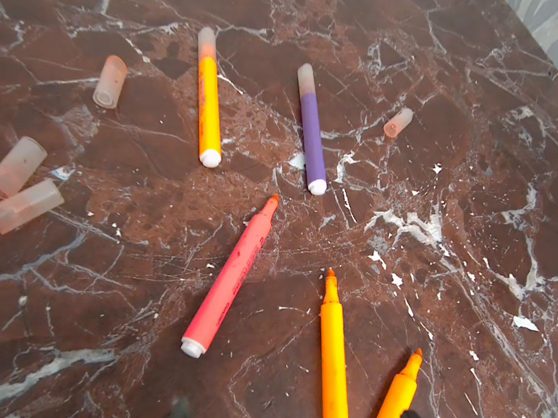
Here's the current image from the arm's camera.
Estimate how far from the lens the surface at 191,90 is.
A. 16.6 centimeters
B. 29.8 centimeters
B. 29.8 centimeters
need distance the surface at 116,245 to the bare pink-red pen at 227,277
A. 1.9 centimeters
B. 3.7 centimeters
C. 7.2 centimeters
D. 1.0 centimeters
C. 7.2 centimeters
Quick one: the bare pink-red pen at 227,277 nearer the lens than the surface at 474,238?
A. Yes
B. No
A. Yes
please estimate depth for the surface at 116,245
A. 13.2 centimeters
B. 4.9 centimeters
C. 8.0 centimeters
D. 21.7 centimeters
D. 21.7 centimeters
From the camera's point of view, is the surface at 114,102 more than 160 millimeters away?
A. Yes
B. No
A. Yes
